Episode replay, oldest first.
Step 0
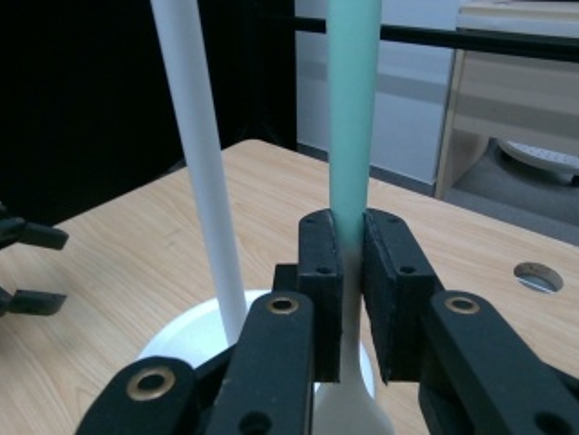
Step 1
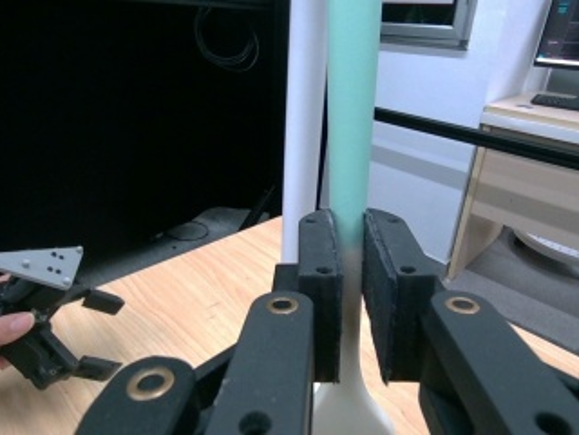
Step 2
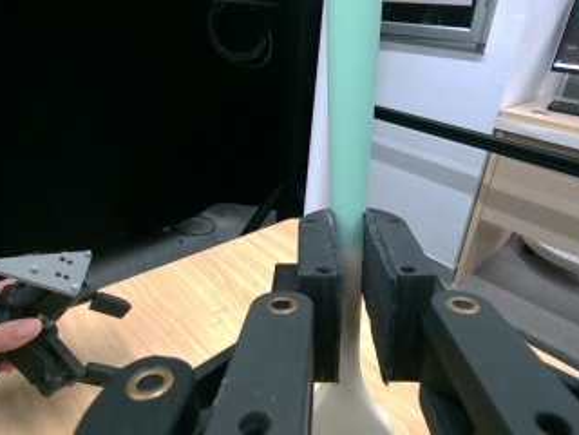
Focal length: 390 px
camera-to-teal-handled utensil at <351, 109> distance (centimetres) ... 8.4
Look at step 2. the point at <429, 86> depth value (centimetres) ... 147.3
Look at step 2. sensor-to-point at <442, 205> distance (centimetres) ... 159.1
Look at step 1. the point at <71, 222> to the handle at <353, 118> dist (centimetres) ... 167.6
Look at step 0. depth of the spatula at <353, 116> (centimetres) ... 8.4
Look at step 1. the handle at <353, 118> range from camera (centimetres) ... 8.5
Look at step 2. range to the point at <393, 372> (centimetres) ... 8.1
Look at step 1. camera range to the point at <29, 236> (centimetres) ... 144.3
